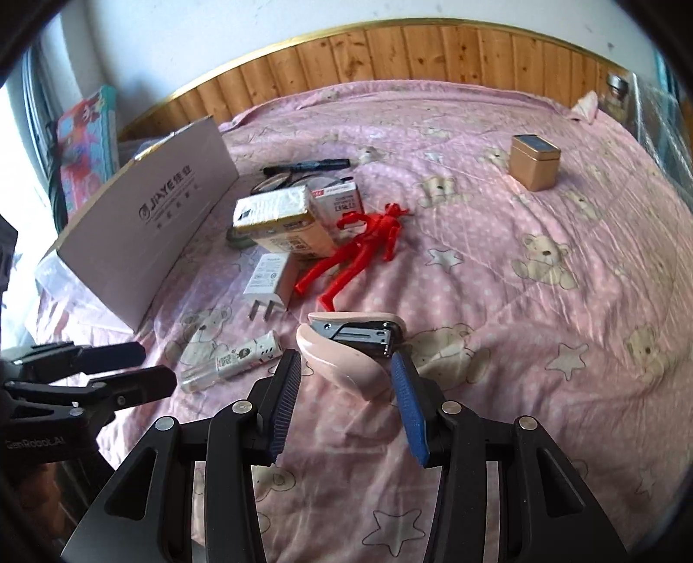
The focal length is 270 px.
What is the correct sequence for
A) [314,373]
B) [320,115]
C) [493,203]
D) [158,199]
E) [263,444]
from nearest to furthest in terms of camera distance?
[263,444] < [314,373] < [493,203] < [158,199] < [320,115]

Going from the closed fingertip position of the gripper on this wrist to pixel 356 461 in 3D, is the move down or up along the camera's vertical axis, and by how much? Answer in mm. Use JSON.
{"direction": "down", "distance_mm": 50}

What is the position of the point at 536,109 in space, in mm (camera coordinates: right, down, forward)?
(478, -438, 415)

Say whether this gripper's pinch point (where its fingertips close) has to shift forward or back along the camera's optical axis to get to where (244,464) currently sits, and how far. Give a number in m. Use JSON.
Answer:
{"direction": "back", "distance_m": 0.074}

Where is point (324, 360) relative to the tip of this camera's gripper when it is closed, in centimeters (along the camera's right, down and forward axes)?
(-1.1, 0.0, 0.1)

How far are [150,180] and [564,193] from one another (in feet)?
1.525

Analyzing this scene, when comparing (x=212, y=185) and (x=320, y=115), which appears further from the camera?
(x=320, y=115)

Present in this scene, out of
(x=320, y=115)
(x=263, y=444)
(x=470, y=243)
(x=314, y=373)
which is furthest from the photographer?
(x=320, y=115)

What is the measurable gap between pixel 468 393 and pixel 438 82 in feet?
2.245

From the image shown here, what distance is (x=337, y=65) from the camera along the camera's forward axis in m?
0.509

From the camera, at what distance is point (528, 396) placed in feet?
0.364

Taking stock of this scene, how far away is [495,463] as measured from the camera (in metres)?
0.094

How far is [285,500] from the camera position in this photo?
10.4cm

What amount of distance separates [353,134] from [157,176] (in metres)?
0.314

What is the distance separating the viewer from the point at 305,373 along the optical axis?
15.3 centimetres

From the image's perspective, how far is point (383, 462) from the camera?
0.358 ft

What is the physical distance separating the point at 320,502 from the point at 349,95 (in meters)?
0.755

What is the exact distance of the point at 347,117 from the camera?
48.6cm

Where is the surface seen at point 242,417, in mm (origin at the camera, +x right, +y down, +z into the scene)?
(-31, 40, 71)

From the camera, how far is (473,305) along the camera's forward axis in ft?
0.520

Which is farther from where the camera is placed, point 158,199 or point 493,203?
point 158,199

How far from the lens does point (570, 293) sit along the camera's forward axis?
0.142m

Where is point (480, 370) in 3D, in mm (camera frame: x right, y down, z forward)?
(75, 46, 127)

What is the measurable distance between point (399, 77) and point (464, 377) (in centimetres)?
69.1

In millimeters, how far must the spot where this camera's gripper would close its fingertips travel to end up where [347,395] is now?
26

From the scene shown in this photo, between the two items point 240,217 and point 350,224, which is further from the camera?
point 350,224

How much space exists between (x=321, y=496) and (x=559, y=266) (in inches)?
8.82
